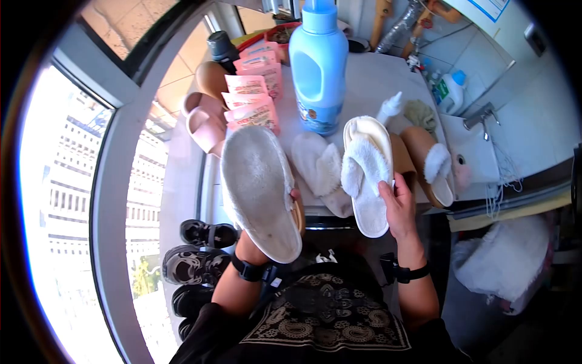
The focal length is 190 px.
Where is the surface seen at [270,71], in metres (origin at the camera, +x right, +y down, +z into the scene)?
(-0.075, -0.292, 0.385)

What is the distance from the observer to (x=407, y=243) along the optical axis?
0.29 m

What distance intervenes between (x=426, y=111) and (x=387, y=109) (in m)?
0.21

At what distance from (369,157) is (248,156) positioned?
207 mm

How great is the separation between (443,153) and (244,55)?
57.8 cm

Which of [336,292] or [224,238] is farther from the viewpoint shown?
[224,238]

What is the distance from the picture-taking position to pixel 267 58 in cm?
39.3

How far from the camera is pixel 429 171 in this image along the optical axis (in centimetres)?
37.9

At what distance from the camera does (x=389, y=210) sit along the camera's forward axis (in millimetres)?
308

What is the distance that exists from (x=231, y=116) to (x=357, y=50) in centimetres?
59.5

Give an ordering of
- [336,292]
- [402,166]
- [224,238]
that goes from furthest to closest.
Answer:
[224,238] > [402,166] > [336,292]

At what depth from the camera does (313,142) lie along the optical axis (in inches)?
18.07

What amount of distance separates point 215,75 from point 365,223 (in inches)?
25.72

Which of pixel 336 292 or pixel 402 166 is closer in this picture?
pixel 336 292

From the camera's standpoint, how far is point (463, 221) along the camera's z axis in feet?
3.17

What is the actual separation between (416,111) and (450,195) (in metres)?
0.28

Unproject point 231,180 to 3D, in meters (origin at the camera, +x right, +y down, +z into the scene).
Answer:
(-0.103, -0.015, 0.261)

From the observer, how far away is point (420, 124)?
17.99 inches

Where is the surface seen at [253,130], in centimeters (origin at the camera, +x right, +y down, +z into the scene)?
(-7.7, -9.7, 28.4)

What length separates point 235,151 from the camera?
0.27 meters

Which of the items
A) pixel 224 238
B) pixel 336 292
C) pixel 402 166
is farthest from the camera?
pixel 224 238

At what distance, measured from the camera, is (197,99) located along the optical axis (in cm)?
47.4
